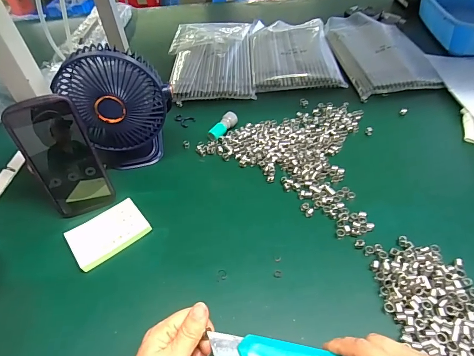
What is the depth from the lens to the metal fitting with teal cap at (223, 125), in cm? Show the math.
Opposite edges: (210, 138), (236, 114)
Actual size parallel to the image plane ≈ 6.2 cm
Size in the image = √((236 − 210)² + (138 − 114)²) = 35 px
Focal length ≈ 330 px
Distance = focal length × actual size / size in the image = 330 × 6.2 / 35 = 58.5 cm
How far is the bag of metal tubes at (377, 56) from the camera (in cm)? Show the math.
Opposite edges: (328, 20), (443, 87)
Actual size parallel to the image plane ≈ 29.6 cm
Size in the image = √((443 − 328)² + (87 − 20)²) = 133 px
Distance = focal length × actual size / size in the image = 330 × 29.6 / 133 = 73.4 cm
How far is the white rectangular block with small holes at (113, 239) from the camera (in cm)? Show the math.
Opposite edges: (72, 255), (143, 215)
Actual size parallel to the image plane ≈ 10.8 cm
Size in the image = √((143 − 72)² + (255 − 215)²) = 81 px
Distance = focal length × actual size / size in the image = 330 × 10.8 / 81 = 44.0 cm
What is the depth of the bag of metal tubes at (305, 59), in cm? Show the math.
Opposite edges: (253, 84), (348, 85)
Actual size parallel to the image plane ≈ 21.7 cm
Size in the image = √((348 − 253)² + (85 − 84)²) = 95 px
Distance = focal length × actual size / size in the image = 330 × 21.7 / 95 = 75.4 cm
